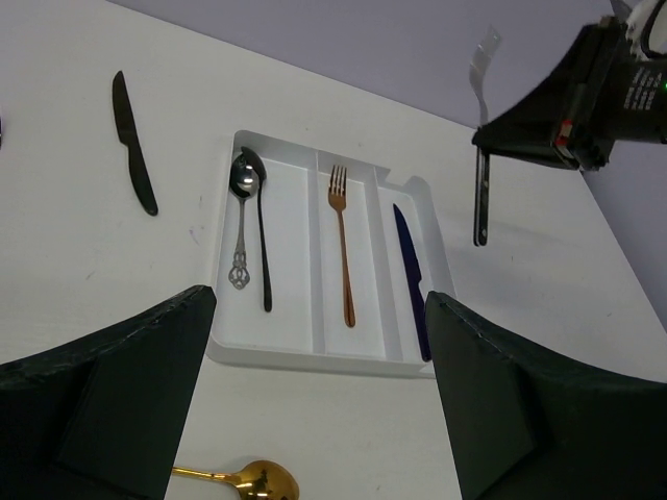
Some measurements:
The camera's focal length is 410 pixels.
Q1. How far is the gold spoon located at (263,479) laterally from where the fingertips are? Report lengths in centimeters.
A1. left 5

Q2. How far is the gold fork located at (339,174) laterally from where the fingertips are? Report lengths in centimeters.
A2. right 1

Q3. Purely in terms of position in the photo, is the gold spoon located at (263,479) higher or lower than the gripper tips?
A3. lower

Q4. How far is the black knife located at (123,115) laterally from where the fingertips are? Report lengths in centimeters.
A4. left 23

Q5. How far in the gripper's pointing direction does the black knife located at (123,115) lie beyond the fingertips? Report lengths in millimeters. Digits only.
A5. 324

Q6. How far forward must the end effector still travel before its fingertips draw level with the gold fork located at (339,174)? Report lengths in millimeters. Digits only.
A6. 327

